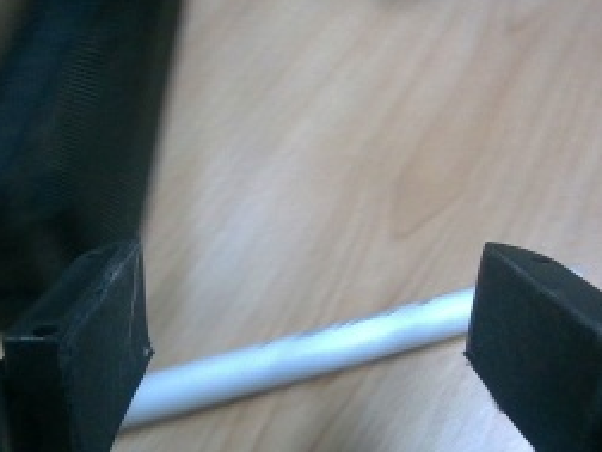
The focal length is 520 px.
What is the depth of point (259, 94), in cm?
21.3
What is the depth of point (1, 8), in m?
0.127
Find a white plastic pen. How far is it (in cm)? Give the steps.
Location: (306, 347)
Edge pixels: (291, 335), (304, 379)
Size in pixels = √((304 - 291)² + (379 - 335)²) = 46 px
True size ≈ 1.3 cm
Depth = focal length · true size / size in pixels = 520 · 1.3 / 46 = 14.7 cm
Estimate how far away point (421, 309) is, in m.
0.158
